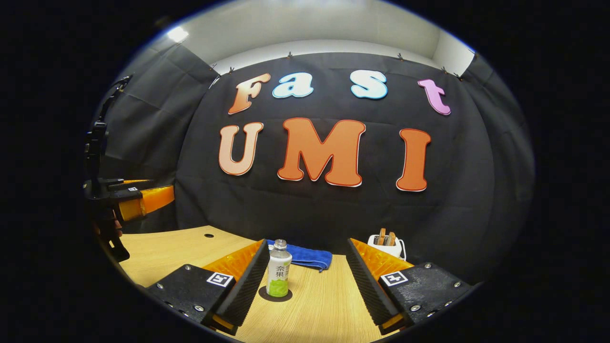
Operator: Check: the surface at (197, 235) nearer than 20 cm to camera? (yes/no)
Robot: no
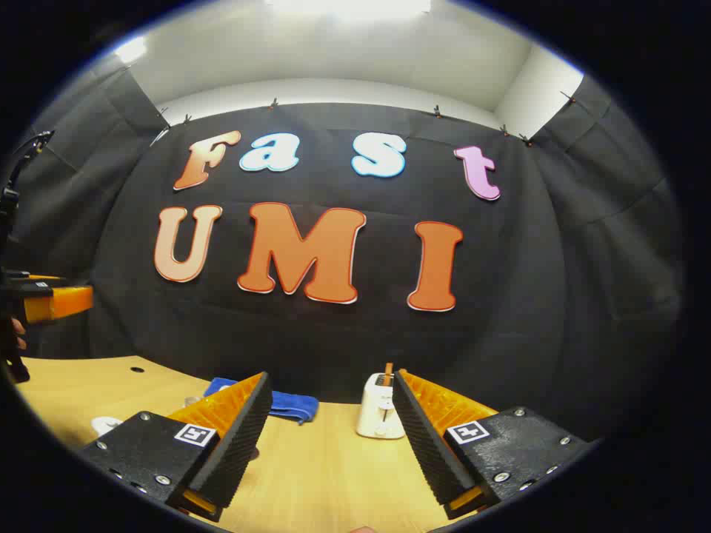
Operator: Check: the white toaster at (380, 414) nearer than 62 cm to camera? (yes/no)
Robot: yes
